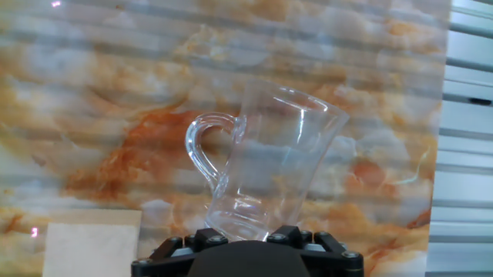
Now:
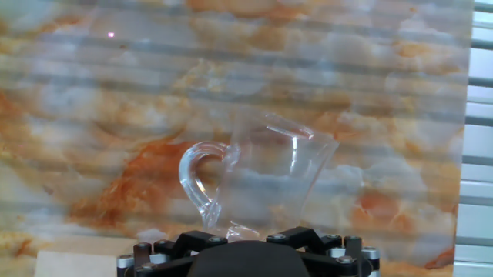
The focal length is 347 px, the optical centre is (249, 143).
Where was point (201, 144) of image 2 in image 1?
[207, 114]
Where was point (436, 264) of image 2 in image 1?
[416, 224]
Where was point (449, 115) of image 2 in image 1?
[429, 90]
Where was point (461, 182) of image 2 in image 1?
[437, 152]
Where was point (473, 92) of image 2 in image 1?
[449, 71]
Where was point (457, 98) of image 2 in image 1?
[437, 76]
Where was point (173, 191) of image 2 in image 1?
[178, 161]
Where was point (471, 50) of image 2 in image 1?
[449, 32]
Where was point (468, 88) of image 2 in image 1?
[445, 67]
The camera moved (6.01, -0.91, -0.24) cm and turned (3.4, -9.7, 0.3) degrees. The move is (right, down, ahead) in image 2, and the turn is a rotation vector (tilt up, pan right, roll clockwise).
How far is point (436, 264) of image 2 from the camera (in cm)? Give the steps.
Match in image 1: (416, 224)
Lens distortion: small
Corrected for the turn = (416, 224) rotated by (-3.4, 9.7, -0.3) degrees = (500, 255)
Shift in x = 500 - 436 = 64 px
Pixels from centre = 500 - 249 = 251 px
Depth = (focal length * move right - pixels from centre * move ahead) / shift = (347 * 6.01 - 251 * (-0.24)) / 64 = (2085.47 - (-60.24)) / 64 = 2145.71 / 64 = 33.5 cm
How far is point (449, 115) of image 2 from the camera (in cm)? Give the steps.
Match in image 1: (429, 90)
Lens distortion: small
Corrected for the turn = (429, 90) rotated by (-3.4, 9.7, -0.3) degrees = (509, 105)
Shift in x = 509 - 449 = 60 px
Pixels from centre = 509 - 249 = 260 px
Depth = (focal length * move right - pixels from centre * move ahead) / shift = (347 * 6.01 - 260 * (-0.24)) / 60 = (2085.47 - (-62.4)) / 60 = 2147.87 / 60 = 35.8 cm
